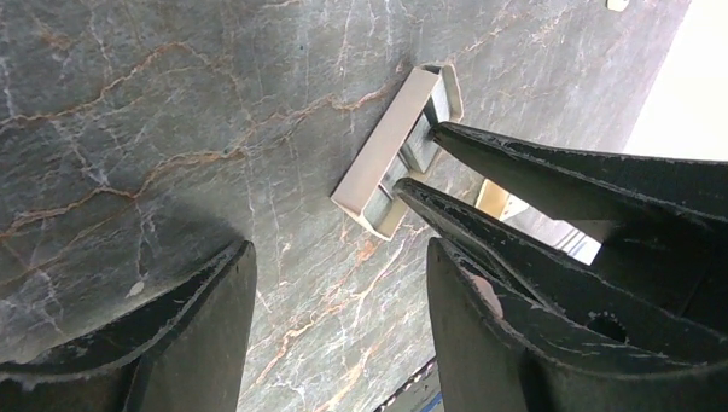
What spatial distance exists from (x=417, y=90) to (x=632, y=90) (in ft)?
1.562

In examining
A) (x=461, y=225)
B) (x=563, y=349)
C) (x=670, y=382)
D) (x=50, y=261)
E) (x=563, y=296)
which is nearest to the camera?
(x=670, y=382)

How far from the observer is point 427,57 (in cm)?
18.5

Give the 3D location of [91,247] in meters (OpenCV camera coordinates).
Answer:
(-0.058, 0.009, 0.108)

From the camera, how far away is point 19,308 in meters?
0.101

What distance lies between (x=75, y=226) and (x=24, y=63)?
0.113 feet

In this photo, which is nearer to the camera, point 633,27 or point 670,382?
point 670,382

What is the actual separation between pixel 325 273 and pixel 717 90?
68.5cm

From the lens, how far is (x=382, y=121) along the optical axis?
176 mm

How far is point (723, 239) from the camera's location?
0.442ft

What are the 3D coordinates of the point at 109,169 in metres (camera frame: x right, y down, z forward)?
(-0.052, -0.007, 0.103)

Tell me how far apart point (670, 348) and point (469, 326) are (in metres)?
0.058

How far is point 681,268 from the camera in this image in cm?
15.5

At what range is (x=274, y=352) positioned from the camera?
0.628 ft

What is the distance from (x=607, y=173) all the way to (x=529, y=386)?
100 mm

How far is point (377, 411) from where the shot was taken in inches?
12.81

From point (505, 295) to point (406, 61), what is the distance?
0.101 m

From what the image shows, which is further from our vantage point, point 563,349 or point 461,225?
point 461,225

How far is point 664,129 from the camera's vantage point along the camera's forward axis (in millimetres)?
715

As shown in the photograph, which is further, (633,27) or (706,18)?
(706,18)

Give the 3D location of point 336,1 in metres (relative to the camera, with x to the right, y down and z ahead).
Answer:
(-0.007, -0.054, 0.134)

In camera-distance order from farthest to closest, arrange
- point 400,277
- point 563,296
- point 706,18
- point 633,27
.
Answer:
1. point 706,18
2. point 633,27
3. point 400,277
4. point 563,296

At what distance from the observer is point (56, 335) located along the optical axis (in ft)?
0.364
